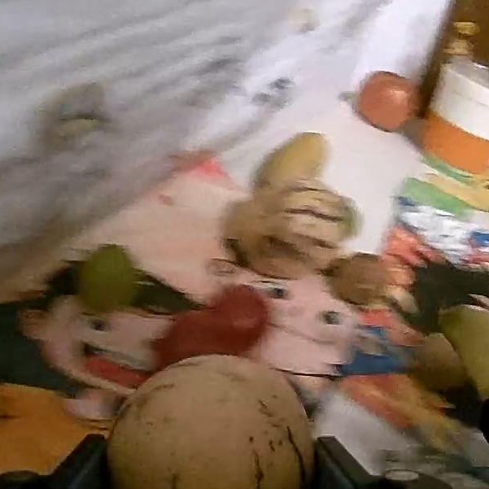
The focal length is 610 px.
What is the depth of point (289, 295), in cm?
30.4
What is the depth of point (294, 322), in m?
0.286
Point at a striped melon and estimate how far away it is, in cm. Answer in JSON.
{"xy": [210, 450], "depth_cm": 12.8}
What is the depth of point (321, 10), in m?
0.346
